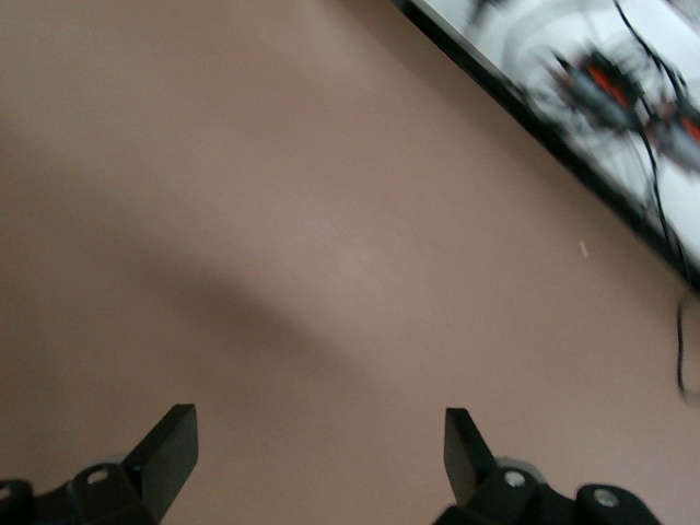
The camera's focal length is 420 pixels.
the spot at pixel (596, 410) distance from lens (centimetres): 50
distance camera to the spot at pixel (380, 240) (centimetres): 46
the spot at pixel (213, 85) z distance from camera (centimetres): 43
